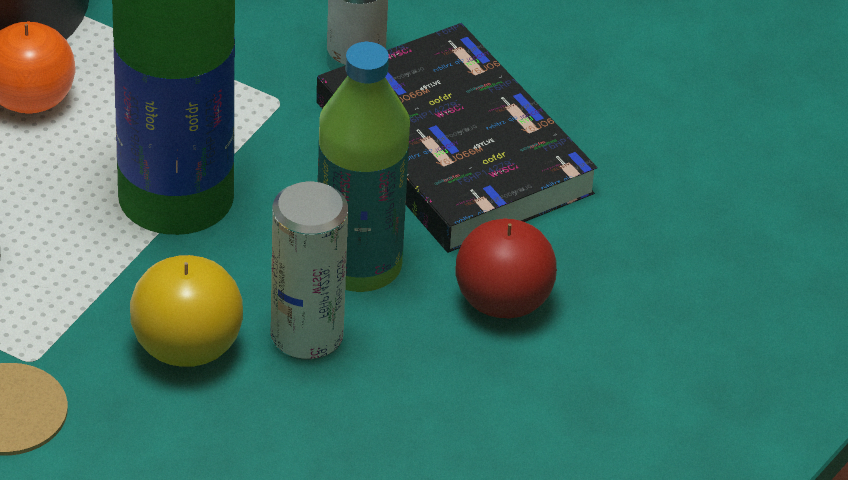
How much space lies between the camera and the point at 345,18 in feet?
8.249

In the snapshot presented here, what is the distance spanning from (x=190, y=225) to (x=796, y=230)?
0.460 m

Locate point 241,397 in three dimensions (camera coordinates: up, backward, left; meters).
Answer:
(-0.112, -2.304, 0.130)

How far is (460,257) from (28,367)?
1.056 feet

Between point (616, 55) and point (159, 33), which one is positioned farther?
point (616, 55)

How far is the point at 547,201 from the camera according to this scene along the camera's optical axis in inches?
96.46

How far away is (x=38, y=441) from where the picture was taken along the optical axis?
88.94 inches

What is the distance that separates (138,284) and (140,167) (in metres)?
0.119

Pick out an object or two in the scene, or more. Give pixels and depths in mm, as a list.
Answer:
- book (474, 138): 2472 mm

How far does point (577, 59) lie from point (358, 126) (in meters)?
0.354

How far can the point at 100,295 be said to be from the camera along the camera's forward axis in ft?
7.780

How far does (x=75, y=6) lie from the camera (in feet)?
8.425

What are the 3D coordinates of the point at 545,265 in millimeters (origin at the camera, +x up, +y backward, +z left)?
(-18, -2338, -88)

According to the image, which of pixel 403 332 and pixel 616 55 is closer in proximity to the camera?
pixel 403 332

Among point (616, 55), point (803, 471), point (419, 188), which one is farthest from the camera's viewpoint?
point (616, 55)

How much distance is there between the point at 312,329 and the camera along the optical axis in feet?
7.568

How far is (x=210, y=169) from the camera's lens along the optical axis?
238.7 cm

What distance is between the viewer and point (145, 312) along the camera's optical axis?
2.281m
